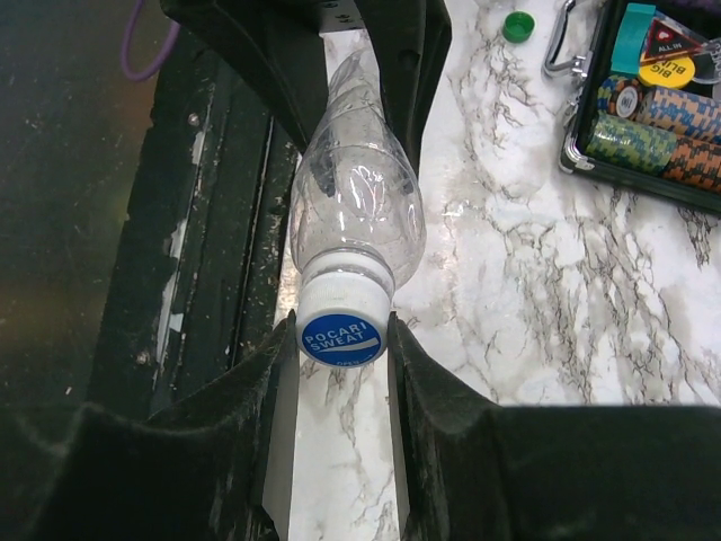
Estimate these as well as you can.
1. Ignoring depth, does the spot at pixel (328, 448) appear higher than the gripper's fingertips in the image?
No.
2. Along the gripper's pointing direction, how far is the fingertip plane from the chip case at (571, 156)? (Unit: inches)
9.6 inches.
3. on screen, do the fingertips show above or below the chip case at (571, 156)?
Below.
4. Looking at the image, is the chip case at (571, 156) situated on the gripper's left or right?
Right.
